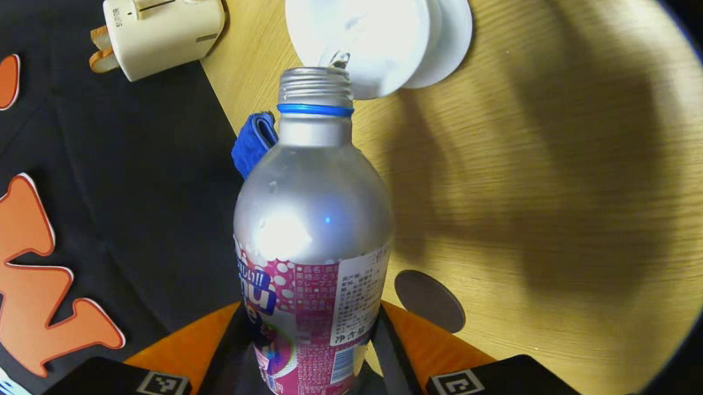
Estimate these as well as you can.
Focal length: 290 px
Which of these two is further from the camera: the spot at <271, 282>, the counter located at <538, 136>? the counter located at <538, 136>
Can you tell how far the spot at <517, 173> is from the camera? ~0.142 metres
Work out how far the spot at <438, 123> is from the camera's viewpoint. ~0.168 metres
